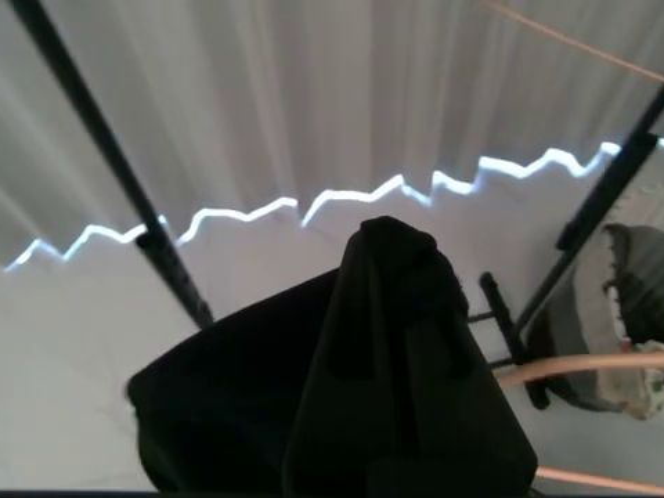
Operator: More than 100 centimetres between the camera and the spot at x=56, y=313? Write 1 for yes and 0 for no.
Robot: 1
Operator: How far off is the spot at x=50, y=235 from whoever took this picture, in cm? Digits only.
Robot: 147.0
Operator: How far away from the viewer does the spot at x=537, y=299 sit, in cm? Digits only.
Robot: 104.4
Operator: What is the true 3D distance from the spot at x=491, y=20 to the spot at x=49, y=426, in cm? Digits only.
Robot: 154.5
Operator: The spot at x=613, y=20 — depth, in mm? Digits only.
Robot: 1202
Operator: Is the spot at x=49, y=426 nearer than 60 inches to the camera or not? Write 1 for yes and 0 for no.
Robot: 1
